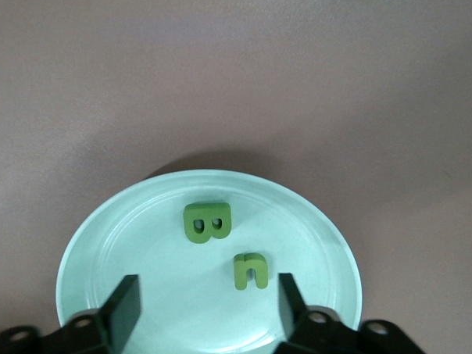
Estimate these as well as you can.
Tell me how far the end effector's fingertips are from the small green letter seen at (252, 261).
5.0 centimetres away.
